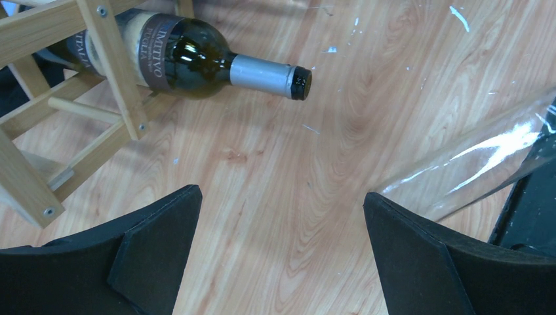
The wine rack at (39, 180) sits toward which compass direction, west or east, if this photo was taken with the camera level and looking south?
East
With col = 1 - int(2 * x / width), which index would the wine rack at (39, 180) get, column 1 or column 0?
Column 1
